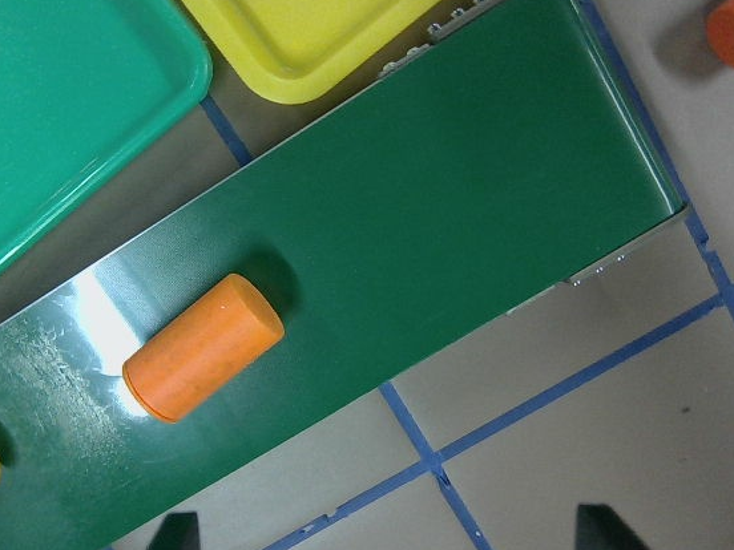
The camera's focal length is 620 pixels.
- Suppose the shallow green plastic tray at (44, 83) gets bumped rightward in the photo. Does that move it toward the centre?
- Yes
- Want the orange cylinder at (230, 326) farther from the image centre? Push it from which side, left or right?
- Right
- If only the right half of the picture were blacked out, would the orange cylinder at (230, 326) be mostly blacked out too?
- No
